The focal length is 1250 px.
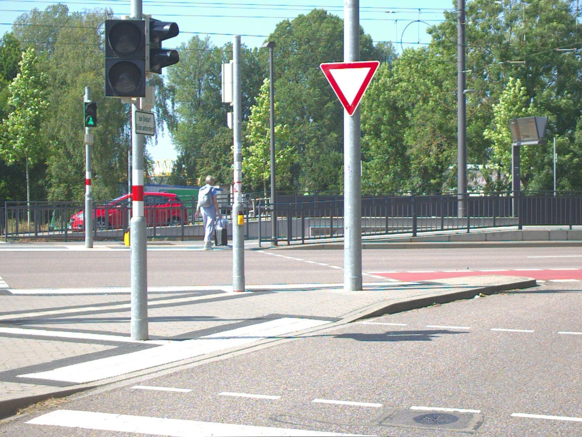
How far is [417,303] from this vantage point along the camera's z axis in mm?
15669

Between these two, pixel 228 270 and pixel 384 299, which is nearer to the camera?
pixel 384 299

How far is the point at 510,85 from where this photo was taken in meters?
78.6

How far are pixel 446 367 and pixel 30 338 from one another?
4197 mm

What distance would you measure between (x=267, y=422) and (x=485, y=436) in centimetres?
140

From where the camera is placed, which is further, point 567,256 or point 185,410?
point 567,256

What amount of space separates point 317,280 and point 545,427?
1135 cm

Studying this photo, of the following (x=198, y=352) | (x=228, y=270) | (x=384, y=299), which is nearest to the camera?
(x=198, y=352)

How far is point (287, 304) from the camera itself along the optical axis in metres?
15.6

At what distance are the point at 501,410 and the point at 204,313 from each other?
650 centimetres

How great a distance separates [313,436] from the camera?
7701 millimetres

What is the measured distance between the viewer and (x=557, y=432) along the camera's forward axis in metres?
7.96

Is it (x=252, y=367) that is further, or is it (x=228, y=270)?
(x=228, y=270)

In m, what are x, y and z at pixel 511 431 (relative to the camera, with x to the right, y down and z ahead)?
(1.41, 1.35, 7.96)

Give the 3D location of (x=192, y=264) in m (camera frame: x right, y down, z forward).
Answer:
(-1.73, 0.81, 21.96)

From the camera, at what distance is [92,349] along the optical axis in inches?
454

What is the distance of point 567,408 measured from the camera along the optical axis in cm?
894

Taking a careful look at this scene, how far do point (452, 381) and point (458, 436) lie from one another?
235 cm

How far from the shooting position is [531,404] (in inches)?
353

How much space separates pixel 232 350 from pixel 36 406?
341 cm

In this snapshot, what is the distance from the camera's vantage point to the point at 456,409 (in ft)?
28.7

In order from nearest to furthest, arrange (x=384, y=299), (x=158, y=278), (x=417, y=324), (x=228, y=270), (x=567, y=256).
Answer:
(x=417, y=324) < (x=384, y=299) < (x=158, y=278) < (x=228, y=270) < (x=567, y=256)

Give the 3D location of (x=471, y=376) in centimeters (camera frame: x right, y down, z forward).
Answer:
(148, 128, 1022)
